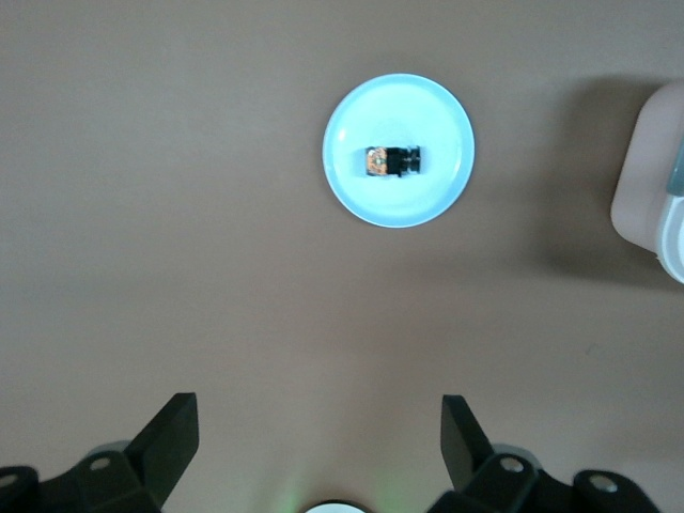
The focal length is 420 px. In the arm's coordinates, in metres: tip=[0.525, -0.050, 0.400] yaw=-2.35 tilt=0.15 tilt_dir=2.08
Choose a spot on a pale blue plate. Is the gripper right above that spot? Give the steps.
Pale blue plate: pixel (402, 111)
Spot straight below the gripper: (350, 237)
Error right in the image ≈ 0.068 m
Error up in the image ≈ 0.159 m
Image right, in the arm's axes = (cos(yaw), sin(yaw)) = (cos(-2.35), sin(-2.35)) = (-0.703, -0.711)
Image up, in the arm's axes = (-sin(yaw), cos(yaw)) = (0.711, -0.703)
Move = error right · image right + error up · image up = 0.068 · (-0.703, -0.711) + 0.159 · (0.711, -0.703) = (0.065, -0.160) m
Target = tip + move = (0.525, -0.050) + (0.065, -0.160) = (0.590, -0.210) m
Length of the move = √(0.065² + (-0.160)²) = 0.173 m
Lined up (within 0.02 m)? 0.173 ≥ 0.02, so no
